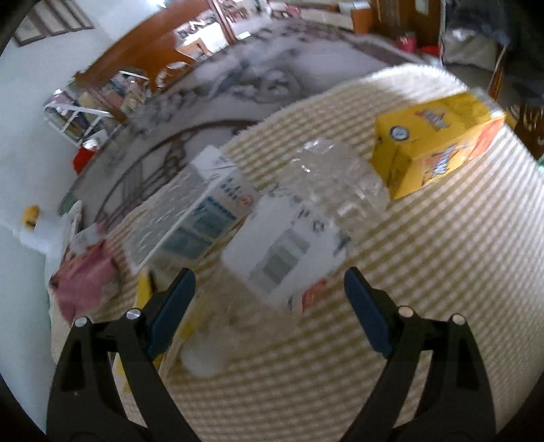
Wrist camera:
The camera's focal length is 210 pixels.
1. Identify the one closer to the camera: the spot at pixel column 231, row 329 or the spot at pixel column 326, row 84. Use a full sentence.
Of the spot at pixel column 326, row 84 and the spot at pixel column 231, row 329, the one nearer the lens is the spot at pixel column 231, row 329.
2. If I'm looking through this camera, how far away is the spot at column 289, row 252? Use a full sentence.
The camera is separated from the spot at column 289, row 252 by 3.4 in.
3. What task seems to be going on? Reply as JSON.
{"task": "a gripper seems to be reaching for items on a table, probably to pick one up"}
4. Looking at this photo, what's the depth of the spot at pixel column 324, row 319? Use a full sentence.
From the look of it, the spot at pixel column 324, row 319 is 4.7 in from the camera.
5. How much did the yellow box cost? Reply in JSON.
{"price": null, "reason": "can't tell from the photo"}
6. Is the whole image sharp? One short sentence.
No, the picture looks soft, and the background is blurry.
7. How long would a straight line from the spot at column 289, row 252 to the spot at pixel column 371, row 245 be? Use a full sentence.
The actual distance between the spot at column 289, row 252 and the spot at pixel column 371, row 245 is close to 2.9 in.
